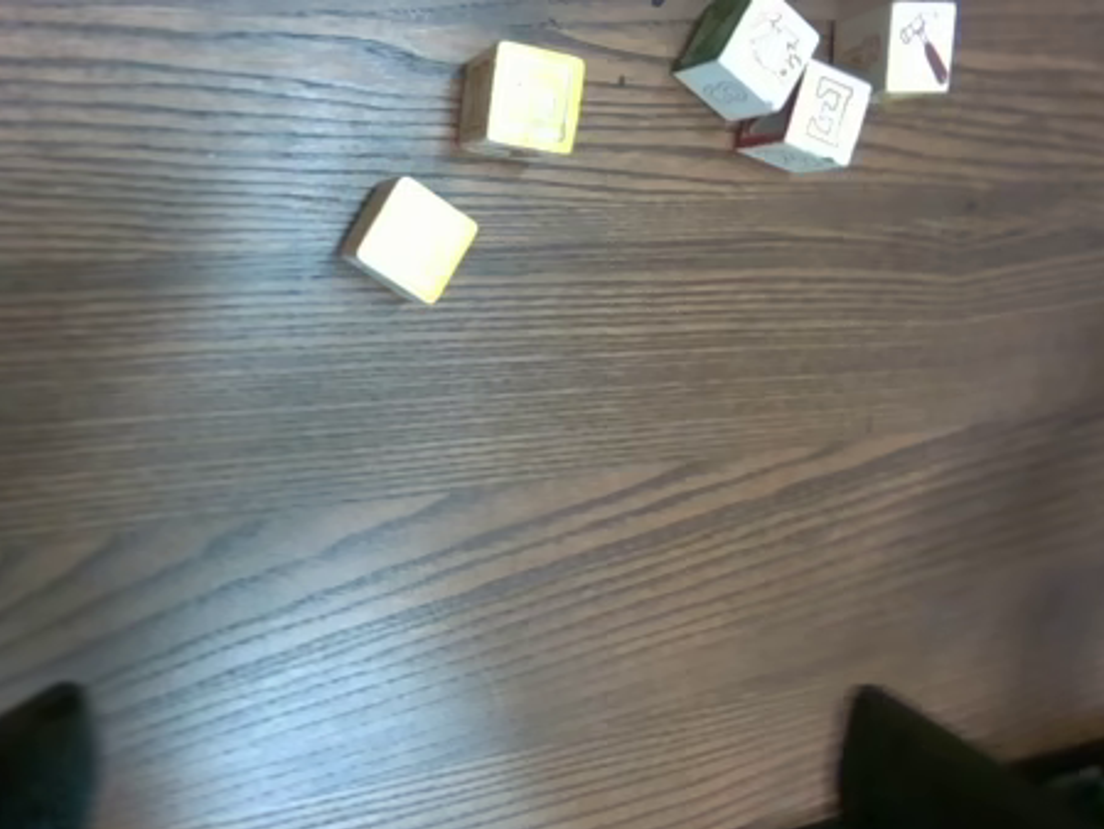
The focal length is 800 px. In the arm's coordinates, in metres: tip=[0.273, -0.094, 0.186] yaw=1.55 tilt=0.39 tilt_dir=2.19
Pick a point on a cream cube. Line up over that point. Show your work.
Cream cube: pixel (802, 138)
Spot straight below the gripper: (273, 417)
Offset right in the image ≈ 0.184 m
Offset up in the image ≈ 0.097 m
Image right, in the arm's axes = (cos(yaw), sin(yaw)) = (cos(1.55), sin(1.55)) = (0.021, 1.000)
Image up, in the arm's axes = (-sin(yaw), cos(yaw)) = (-1.000, 0.021)
Move = offset right × image right + offset up × image up = 0.184 × (0.021, 1.000) + 0.097 × (-1.000, 0.021) = (-0.093, 0.186) m
Goal = tip + move = (0.273, -0.094) + (-0.093, 0.186) = (0.180, 0.092) m
Length of the move = √((-0.093)² + 0.186²) = 0.208 m
Lined up before moving (within 0.02 m)? 0.208 ≥ 0.02, so no
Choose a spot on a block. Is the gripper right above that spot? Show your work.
Block: pixel (409, 242)
Spot straight below the gripper: (273, 417)
Offset right in the image ≈ 0.040 m
Offset up in the image ≈ 0.059 m
Image right, in the arm's axes = (cos(yaw), sin(yaw)) = (cos(1.55), sin(1.55)) = (0.021, 1.000)
Image up, in the arm's axes = (-sin(yaw), cos(yaw)) = (-1.000, 0.021)
Move = offset right × image right + offset up × image up = 0.040 × (0.021, 1.000) + 0.059 × (-1.000, 0.021) = (-0.058, 0.041) m
Goal = tip + move = (0.273, -0.094) + (-0.058, 0.041) = (0.215, -0.053) m
Length of the move = √((-0.058)² + 0.041²) = 0.071 m
Lined up (within 0.02 m)? 0.071 ≥ 0.02, so no
